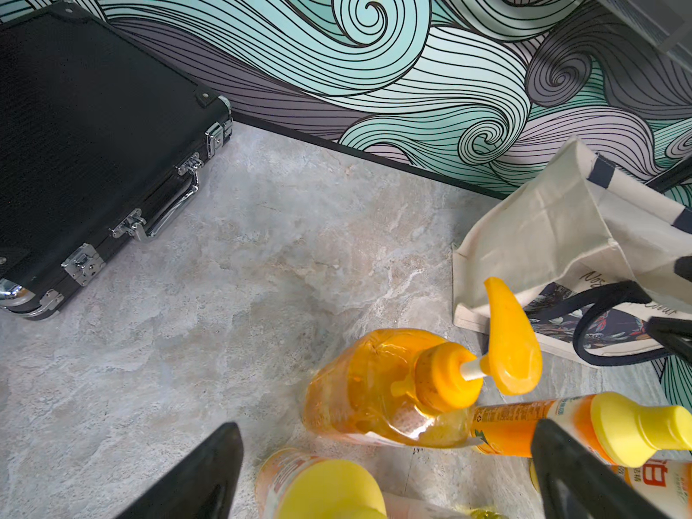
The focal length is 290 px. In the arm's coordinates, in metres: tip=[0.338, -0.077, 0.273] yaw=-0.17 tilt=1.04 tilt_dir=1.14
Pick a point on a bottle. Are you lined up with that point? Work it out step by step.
Bottle: pixel (405, 377)
Where the gripper would land if lowered vertically: (285, 438)
Offset right in the picture ≈ 0.044 m
Offset up in the picture ≈ 0.030 m
Picture right, in the arm's axes = (cos(yaw), sin(yaw)) = (cos(-0.17), sin(-0.17)) = (0.986, -0.169)
Picture up, in the arm's axes = (-sin(yaw), cos(yaw)) = (0.169, 0.986)
Move = offset right * picture right + offset up * picture up = 0.044 * (0.986, -0.169) + 0.030 * (0.169, 0.986) = (0.048, 0.022) m
Target = tip + move = (0.338, -0.077) + (0.048, 0.022) = (0.386, -0.055) m
Length of the move = sqrt(0.048^2 + 0.022^2) = 0.053 m
Lined up (within 0.02 m)? 0.053 >= 0.02, so no
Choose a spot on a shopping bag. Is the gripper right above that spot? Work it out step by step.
Shopping bag: pixel (583, 240)
Where the gripper would land if lowered vertically: (285, 438)
Offset right in the picture ≈ 0.237 m
Offset up in the picture ≈ 0.160 m
Picture right, in the arm's axes = (cos(yaw), sin(yaw)) = (cos(-0.17), sin(-0.17)) = (0.986, -0.169)
Picture up, in the arm's axes = (-sin(yaw), cos(yaw)) = (0.169, 0.986)
Move = offset right * picture right + offset up * picture up = 0.237 * (0.986, -0.169) + 0.160 * (0.169, 0.986) = (0.261, 0.118) m
Target = tip + move = (0.338, -0.077) + (0.261, 0.118) = (0.599, 0.041) m
Length of the move = sqrt(0.261^2 + 0.118^2) = 0.286 m
Lined up (within 0.02 m)? 0.286 >= 0.02, so no
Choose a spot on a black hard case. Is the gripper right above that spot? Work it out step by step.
Black hard case: pixel (93, 120)
Where the gripper would land if lowered vertically: (285, 438)
Offset right in the picture ≈ -0.243 m
Offset up in the picture ≈ 0.269 m
Picture right, in the arm's axes = (cos(yaw), sin(yaw)) = (cos(-0.17), sin(-0.17)) = (0.986, -0.169)
Picture up, in the arm's axes = (-sin(yaw), cos(yaw)) = (0.169, 0.986)
Move = offset right * picture right + offset up * picture up = -0.243 * (0.986, -0.169) + 0.269 * (0.169, 0.986) = (-0.194, 0.306) m
Target = tip + move = (0.338, -0.077) + (-0.194, 0.306) = (0.144, 0.229) m
Length of the move = sqrt((-0.194)^2 + 0.306^2) = 0.362 m
Lined up (within 0.02 m)? 0.362 >= 0.02, so no
